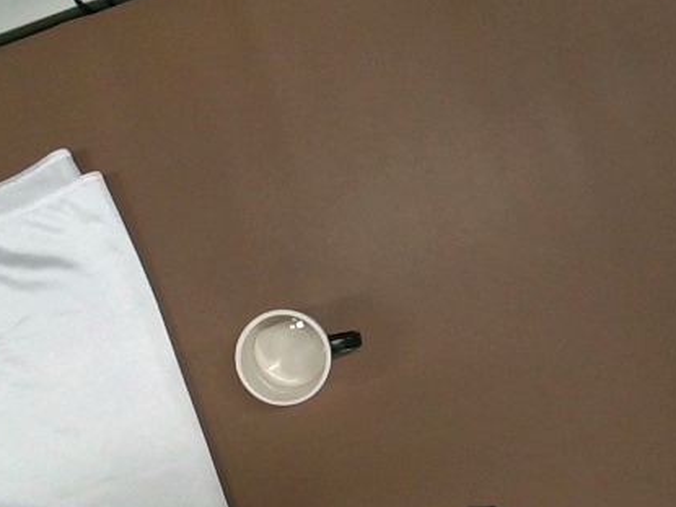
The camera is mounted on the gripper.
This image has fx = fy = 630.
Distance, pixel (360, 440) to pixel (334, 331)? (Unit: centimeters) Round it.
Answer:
13
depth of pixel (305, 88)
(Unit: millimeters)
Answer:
722
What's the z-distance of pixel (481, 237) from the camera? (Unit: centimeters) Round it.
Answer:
71
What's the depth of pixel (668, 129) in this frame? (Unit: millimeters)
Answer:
706
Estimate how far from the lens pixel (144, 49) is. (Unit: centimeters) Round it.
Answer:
73
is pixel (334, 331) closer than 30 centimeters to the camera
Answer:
nope
